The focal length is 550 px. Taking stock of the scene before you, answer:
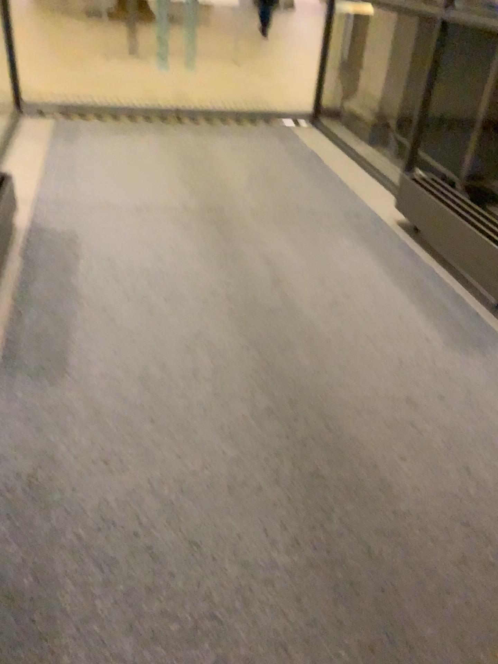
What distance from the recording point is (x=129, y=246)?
119 inches

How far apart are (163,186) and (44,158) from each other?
3.40 feet

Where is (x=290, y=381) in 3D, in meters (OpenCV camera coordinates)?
(0.16, 0.22, 2.14)

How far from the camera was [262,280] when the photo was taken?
281cm

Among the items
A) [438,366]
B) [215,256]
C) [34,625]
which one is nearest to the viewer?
[34,625]

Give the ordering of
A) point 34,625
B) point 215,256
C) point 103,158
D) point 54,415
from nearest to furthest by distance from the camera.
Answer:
point 34,625 < point 54,415 < point 215,256 < point 103,158

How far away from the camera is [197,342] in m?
2.31

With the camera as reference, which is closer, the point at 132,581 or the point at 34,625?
the point at 34,625

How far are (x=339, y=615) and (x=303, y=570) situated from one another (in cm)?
14

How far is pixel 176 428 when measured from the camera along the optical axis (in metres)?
1.88

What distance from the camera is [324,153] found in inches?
194

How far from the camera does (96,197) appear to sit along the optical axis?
11.8 feet

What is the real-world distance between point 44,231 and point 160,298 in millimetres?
981

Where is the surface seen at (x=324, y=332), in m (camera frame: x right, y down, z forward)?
(0.34, 0.03, 2.44)

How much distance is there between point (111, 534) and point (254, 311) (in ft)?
4.19

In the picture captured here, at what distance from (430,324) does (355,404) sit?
2.40ft

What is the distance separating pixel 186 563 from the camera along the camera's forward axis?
4.80 feet

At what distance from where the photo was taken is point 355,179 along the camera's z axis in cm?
433

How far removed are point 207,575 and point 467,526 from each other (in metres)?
0.78

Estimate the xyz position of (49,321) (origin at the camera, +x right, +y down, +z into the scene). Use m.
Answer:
(-0.85, -0.01, 2.36)

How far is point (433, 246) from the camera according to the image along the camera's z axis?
315 cm

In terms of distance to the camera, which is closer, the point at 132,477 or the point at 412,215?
the point at 132,477

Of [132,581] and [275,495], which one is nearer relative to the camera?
[132,581]
